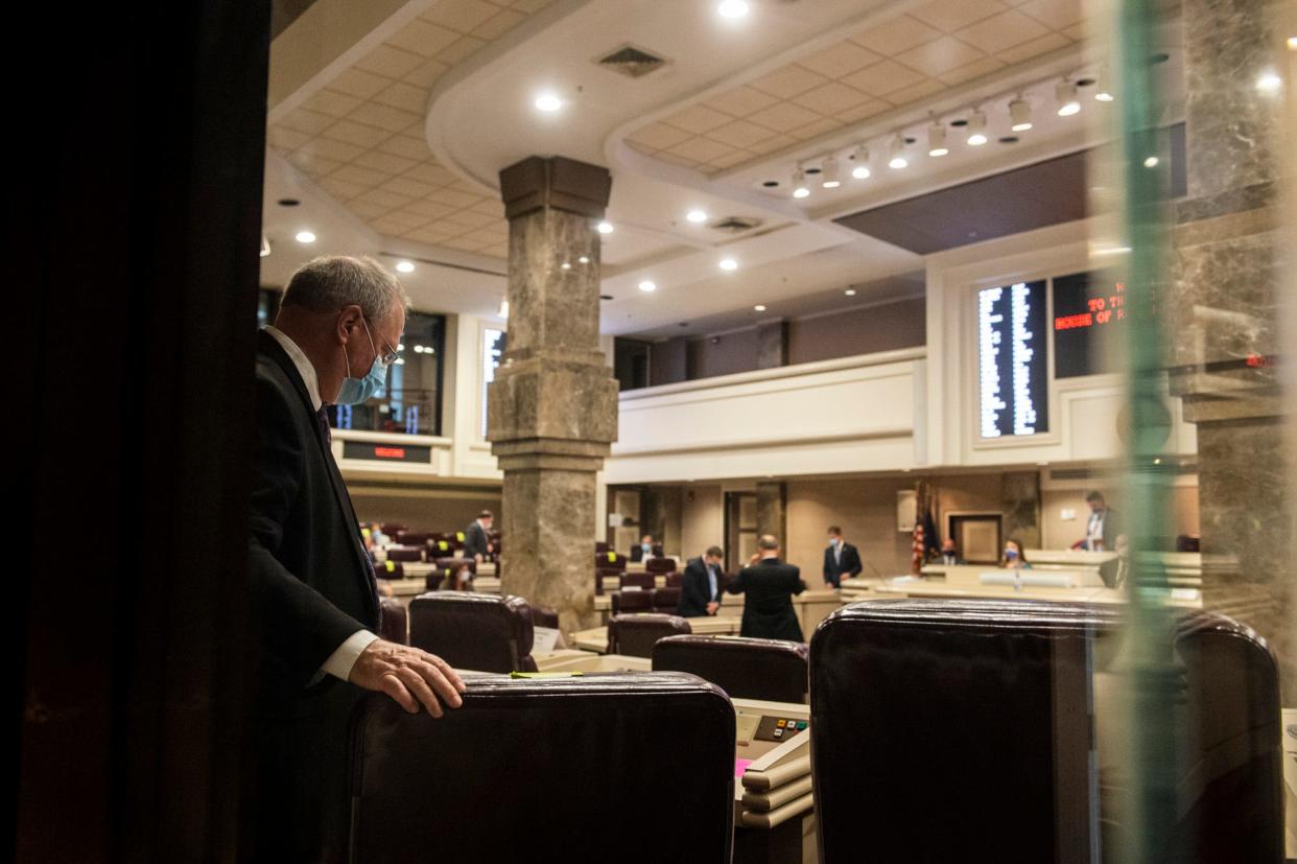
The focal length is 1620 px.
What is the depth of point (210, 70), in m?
2.295
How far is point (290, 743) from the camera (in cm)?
268.2
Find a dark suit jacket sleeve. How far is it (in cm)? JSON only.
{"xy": [268, 581], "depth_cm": 260.5}
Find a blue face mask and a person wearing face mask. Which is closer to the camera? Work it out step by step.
Blue face mask: at (364, 382), depth ≈ 320.9 cm
Person wearing face mask: at (317, 562), depth ≈ 278.7 cm
Depths: 278.7 < 320.9
Closer to the camera: person wearing face mask
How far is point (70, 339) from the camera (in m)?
2.219
